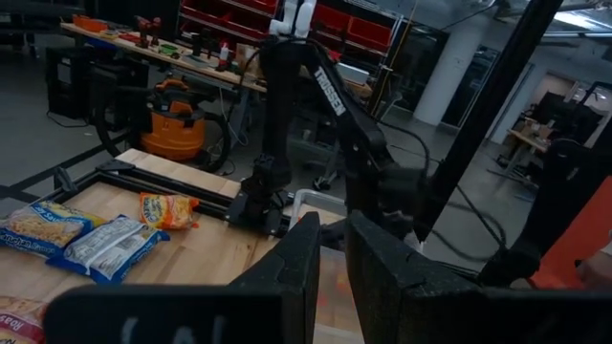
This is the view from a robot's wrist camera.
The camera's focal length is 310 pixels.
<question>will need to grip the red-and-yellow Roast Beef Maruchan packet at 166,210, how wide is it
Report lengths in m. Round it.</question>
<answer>0.10</answer>
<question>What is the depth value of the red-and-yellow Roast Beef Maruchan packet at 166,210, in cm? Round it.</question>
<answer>63</answer>
